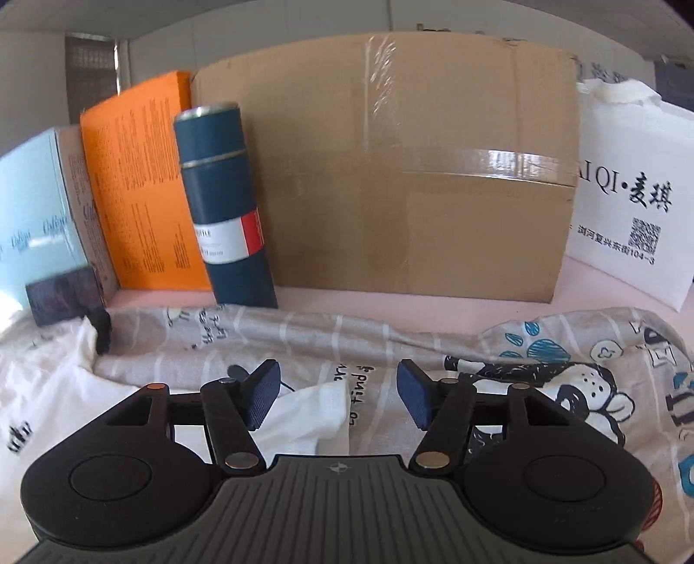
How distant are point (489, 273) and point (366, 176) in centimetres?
14.0

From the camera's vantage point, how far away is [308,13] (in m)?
2.685

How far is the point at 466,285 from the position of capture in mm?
284

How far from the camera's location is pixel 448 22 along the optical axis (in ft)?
8.438

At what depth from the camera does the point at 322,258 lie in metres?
0.310

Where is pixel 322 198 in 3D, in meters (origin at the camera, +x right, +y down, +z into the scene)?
(-0.011, -0.080, 0.280)

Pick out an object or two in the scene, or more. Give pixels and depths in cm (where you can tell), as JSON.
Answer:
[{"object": "cardboard box", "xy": [412, 174], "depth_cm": 25.2}, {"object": "white bag", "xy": [633, 195]}]

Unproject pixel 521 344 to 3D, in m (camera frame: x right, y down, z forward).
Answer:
(0.134, 0.040, 0.205)

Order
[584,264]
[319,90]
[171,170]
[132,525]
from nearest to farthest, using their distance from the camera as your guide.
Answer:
[132,525]
[319,90]
[171,170]
[584,264]

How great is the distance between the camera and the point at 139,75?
2.929 meters

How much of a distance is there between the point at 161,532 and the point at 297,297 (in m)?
0.280

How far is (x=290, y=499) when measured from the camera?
1.80 inches

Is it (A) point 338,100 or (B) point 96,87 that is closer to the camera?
(A) point 338,100

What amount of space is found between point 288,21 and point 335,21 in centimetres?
54.2

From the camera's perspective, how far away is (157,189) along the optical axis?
0.293 meters

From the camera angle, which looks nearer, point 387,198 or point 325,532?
point 325,532

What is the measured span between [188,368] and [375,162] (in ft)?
0.723

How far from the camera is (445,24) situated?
102.01 inches
